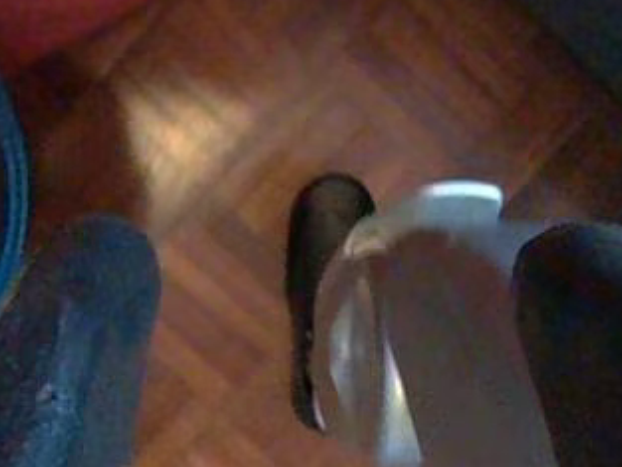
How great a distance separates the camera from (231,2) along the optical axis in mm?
598

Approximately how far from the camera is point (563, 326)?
3.67 inches

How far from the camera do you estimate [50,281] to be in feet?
0.259

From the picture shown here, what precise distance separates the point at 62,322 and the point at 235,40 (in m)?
0.552

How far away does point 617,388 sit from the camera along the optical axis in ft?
0.262

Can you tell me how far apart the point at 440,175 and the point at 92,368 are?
1.851 feet

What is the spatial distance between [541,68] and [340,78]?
0.504ft

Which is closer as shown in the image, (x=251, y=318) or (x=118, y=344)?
(x=118, y=344)

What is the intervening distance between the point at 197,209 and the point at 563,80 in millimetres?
297

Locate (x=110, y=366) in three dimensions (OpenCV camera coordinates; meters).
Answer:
(-0.019, 0.013, 0.075)

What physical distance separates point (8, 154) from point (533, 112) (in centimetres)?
38.5

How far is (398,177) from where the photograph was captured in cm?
61.9

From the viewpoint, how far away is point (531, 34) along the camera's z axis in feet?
1.999

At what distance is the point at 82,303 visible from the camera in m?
0.077

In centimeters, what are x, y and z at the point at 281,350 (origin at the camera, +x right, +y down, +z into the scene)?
(-2.5, 9.2, 62.9)

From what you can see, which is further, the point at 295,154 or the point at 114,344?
the point at 295,154

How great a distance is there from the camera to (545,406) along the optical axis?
0.100 meters

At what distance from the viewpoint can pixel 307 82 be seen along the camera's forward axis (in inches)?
23.93

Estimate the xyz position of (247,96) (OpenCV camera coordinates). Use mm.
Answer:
(-50, -105, 607)

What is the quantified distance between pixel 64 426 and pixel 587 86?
61.0 centimetres

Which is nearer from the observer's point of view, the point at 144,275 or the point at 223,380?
the point at 144,275
